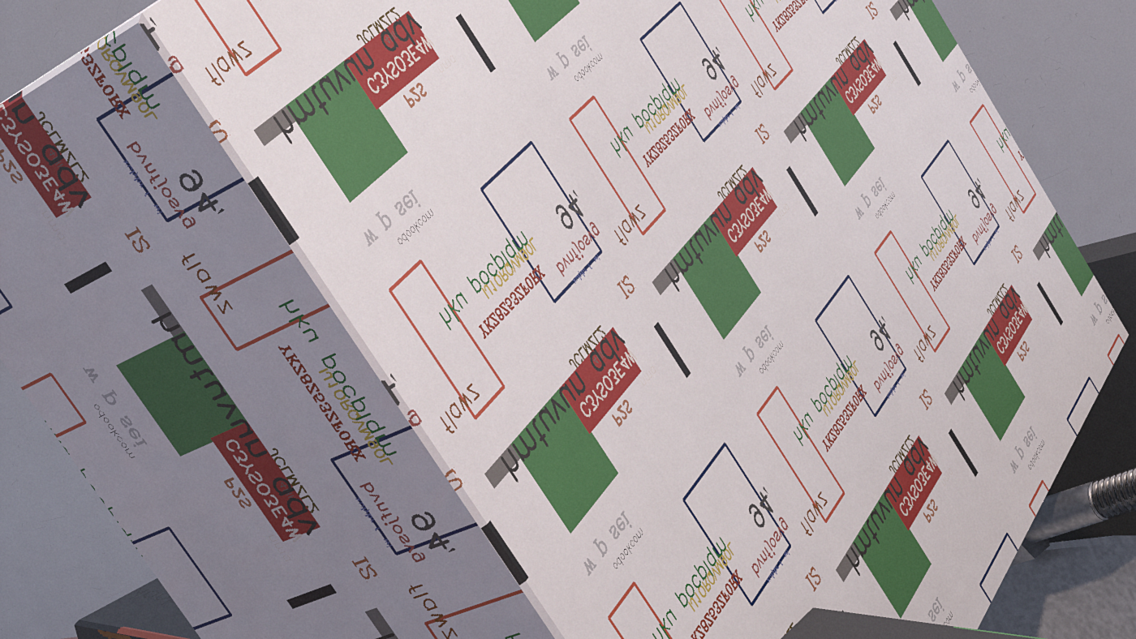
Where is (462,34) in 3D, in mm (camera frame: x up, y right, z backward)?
(43, -16, -343)

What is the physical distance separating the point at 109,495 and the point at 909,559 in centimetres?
13.4

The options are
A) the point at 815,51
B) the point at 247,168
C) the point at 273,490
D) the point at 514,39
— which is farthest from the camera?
the point at 815,51

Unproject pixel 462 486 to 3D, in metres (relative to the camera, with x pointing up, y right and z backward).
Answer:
(-0.023, -0.014, -0.312)

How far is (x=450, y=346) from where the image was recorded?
1.046ft

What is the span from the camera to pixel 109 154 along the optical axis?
309 mm

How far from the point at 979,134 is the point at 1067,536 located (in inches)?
4.42

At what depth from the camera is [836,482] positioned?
0.379 metres

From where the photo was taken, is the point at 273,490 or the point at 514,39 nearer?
the point at 273,490

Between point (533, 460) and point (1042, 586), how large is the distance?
16.4 cm

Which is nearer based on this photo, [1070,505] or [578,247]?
[578,247]

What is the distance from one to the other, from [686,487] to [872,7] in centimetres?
13.2

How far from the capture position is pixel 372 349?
30.7cm

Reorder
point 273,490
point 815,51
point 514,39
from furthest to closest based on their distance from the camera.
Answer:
point 815,51, point 514,39, point 273,490

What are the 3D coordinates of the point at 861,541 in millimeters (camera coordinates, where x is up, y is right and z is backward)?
(-37, 48, -379)

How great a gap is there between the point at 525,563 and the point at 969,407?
13.1cm

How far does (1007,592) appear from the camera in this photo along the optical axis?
0.456 metres

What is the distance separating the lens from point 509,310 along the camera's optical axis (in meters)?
0.331

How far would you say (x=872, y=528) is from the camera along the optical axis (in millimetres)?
382

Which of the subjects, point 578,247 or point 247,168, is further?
point 578,247

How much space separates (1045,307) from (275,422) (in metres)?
0.190

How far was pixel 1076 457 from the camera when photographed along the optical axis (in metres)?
0.511

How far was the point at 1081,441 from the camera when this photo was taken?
1.669 feet
